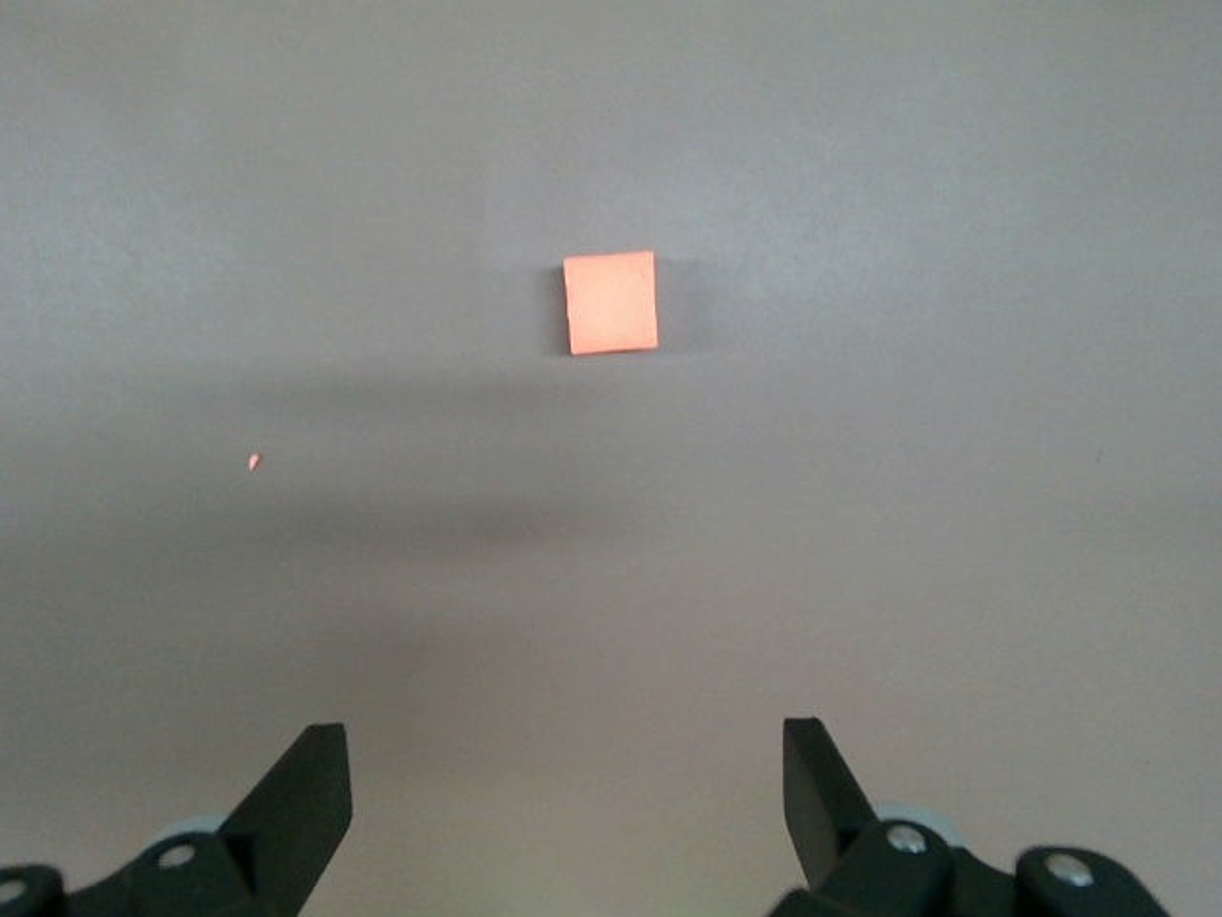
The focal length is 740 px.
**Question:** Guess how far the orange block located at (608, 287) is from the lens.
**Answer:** 488mm

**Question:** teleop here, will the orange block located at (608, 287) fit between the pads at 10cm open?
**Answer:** yes

